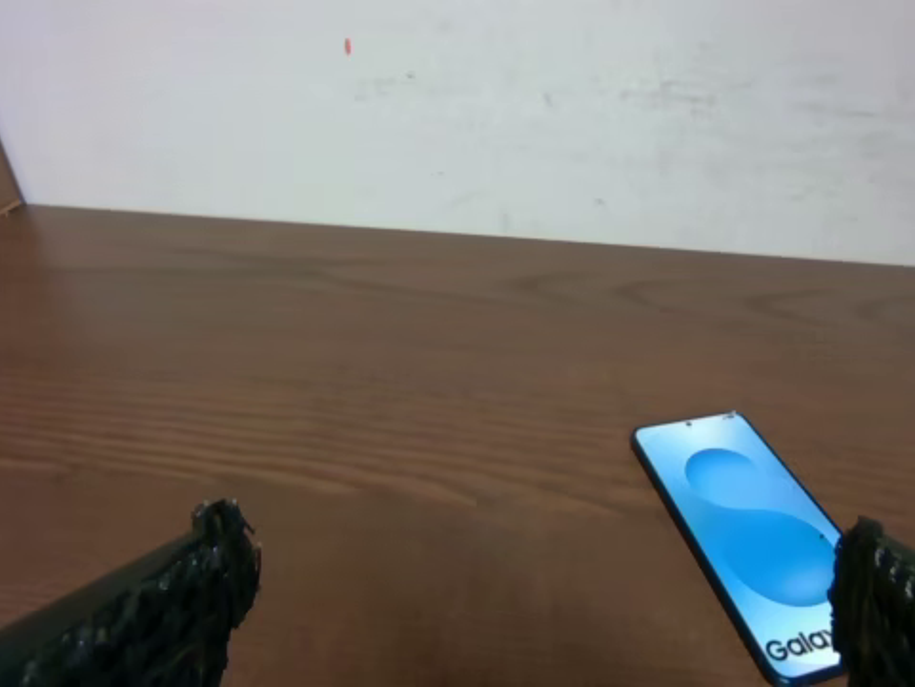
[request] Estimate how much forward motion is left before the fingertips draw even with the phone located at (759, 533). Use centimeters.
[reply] 16 cm
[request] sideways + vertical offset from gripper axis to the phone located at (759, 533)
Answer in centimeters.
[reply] 11 cm to the right; 15 cm down
